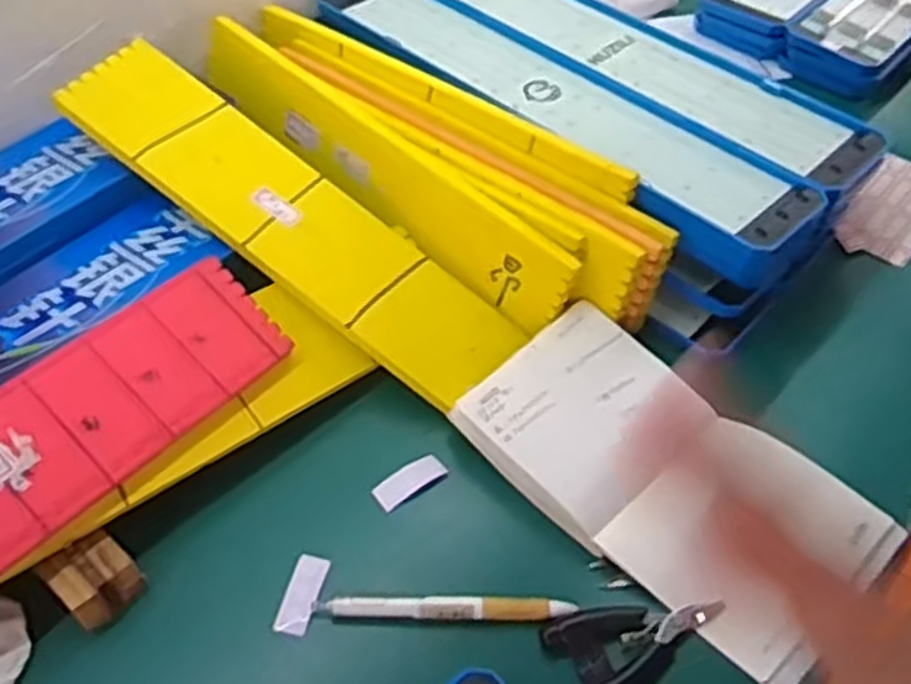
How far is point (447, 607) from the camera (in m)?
0.480
